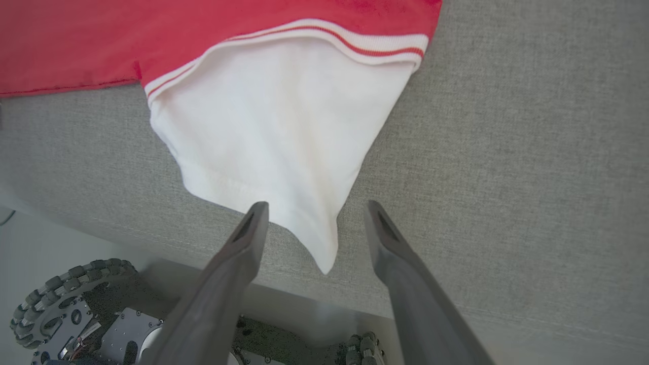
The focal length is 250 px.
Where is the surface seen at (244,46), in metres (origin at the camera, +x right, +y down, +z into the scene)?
(-0.041, -0.071, 0.130)

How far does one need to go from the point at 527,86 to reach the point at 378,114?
0.07 m

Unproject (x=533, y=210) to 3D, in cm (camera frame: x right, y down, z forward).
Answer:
(10.2, 1.4, 11.7)

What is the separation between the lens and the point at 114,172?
0.17 metres

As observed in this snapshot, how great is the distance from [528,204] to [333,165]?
0.318ft

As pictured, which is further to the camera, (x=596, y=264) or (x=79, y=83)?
(x=79, y=83)

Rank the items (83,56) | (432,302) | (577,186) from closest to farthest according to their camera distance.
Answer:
(432,302) → (577,186) → (83,56)

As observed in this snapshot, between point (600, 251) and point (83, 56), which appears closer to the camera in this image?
point (600, 251)

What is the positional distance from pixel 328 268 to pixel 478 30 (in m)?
0.15

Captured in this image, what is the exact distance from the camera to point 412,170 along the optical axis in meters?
0.13

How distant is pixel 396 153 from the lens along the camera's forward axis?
0.13m

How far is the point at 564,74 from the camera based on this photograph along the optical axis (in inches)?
4.41

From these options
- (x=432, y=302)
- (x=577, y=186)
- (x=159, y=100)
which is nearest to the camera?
(x=432, y=302)

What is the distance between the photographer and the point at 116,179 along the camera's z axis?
0.563ft

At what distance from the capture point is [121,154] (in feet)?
0.55

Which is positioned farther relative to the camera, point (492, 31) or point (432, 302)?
point (492, 31)

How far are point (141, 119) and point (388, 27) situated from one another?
0.16m

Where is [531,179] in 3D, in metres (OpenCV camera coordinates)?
(0.100, -0.001, 0.116)

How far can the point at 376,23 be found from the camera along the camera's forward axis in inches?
4.82

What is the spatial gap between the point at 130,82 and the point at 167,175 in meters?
0.07

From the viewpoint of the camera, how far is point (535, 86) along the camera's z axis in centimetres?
11.4

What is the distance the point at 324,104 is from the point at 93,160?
0.573 feet

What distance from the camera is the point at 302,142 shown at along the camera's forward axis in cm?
13.1
